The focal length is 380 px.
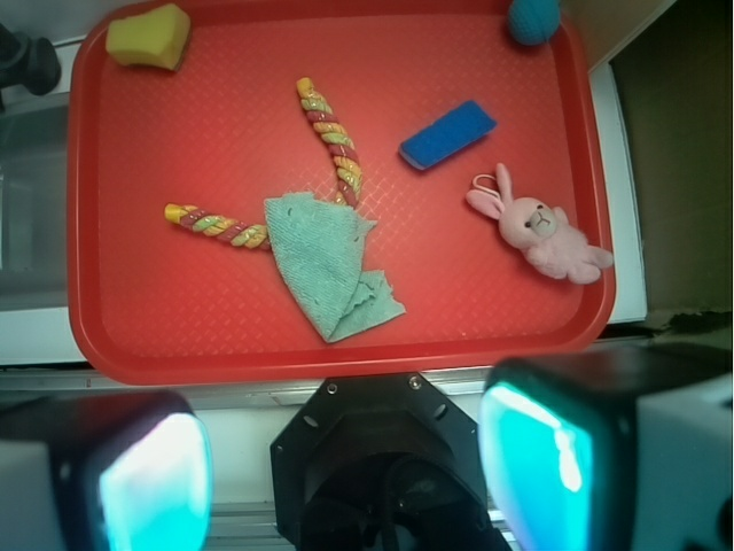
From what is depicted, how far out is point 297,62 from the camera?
29.7cm

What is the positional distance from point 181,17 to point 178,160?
114 mm

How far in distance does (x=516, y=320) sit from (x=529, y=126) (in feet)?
0.516

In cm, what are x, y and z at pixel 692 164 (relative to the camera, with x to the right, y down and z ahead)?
(24.2, -8.2, 24.2)

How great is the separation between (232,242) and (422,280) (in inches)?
5.74

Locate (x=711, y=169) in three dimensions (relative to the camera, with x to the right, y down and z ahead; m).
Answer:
(0.242, -0.074, 0.226)

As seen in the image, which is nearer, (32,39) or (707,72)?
(707,72)

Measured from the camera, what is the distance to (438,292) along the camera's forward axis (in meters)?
0.290

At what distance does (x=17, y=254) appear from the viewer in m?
0.282

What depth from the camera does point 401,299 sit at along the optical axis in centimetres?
28.8

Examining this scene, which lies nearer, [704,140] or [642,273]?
[704,140]

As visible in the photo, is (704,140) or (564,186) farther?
(564,186)

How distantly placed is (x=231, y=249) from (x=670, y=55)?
355mm

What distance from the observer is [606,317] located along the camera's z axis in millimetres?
273

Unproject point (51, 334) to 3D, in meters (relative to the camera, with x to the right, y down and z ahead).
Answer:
(-0.233, 0.042, 0.280)

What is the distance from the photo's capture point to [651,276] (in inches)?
11.37

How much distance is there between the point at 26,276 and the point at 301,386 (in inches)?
9.27

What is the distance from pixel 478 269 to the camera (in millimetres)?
292

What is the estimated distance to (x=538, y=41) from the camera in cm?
28.7

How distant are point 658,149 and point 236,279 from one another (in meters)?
0.339

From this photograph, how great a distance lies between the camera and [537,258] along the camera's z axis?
265 millimetres
